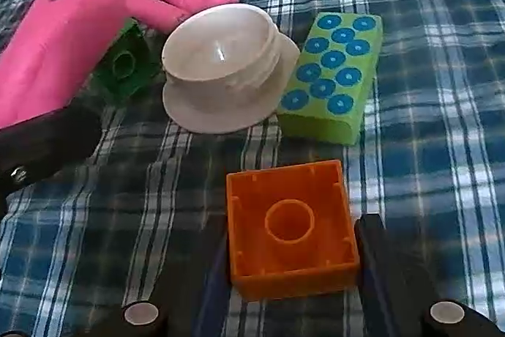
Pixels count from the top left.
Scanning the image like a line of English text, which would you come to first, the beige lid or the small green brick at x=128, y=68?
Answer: the small green brick
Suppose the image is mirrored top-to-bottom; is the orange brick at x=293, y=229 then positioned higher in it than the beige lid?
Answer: yes
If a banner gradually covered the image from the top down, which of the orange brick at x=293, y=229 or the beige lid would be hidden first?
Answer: the beige lid
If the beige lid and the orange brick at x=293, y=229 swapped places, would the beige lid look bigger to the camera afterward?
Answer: yes
